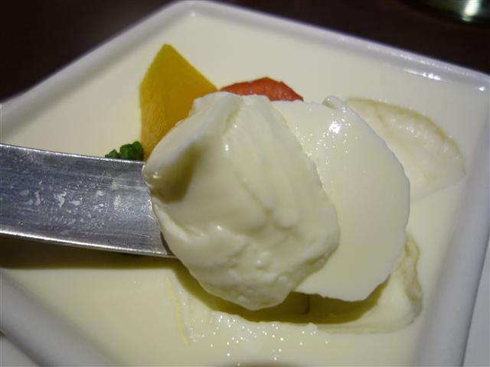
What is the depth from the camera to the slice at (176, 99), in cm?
12.2
